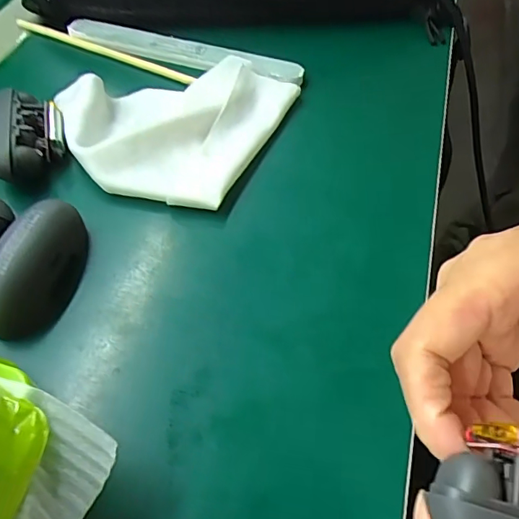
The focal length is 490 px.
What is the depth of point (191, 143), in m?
0.280
